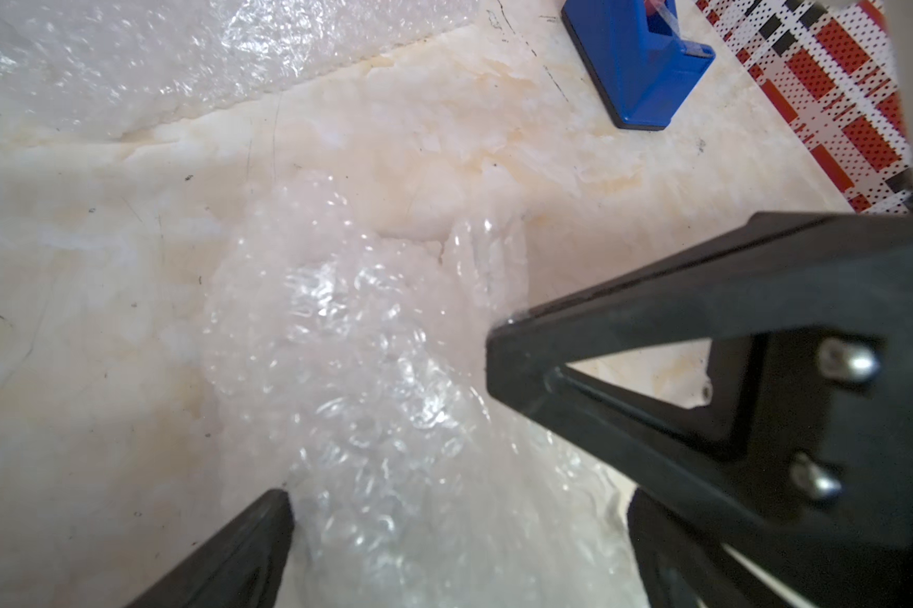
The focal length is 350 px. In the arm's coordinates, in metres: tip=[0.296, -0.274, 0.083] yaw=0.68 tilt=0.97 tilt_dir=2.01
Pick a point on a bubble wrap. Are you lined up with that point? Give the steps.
Bubble wrap: at (111, 68)
Where the gripper would land if lowered straight down: (405, 502)
Offset right in the picture ≈ -0.138 m
Offset up in the picture ≈ 0.145 m
Picture right, in the arm's axes = (cos(yaw), sin(yaw)) = (cos(0.68), sin(0.68)) = (0.778, 0.629)
Picture up, in the arm's axes = (-sin(yaw), cos(yaw)) = (-0.629, 0.778)
Move = offset right × picture right + offset up × picture up = -0.138 × (0.778, 0.629) + 0.145 × (-0.629, 0.778) = (-0.199, 0.026) m
Goal = tip + move = (0.296, -0.274) + (-0.199, 0.026) = (0.097, -0.248) m
Distance to move = √((-0.199)² + 0.026²) = 0.201 m
Lined up (within 0.02 m)? 0.201 ≥ 0.02, so no
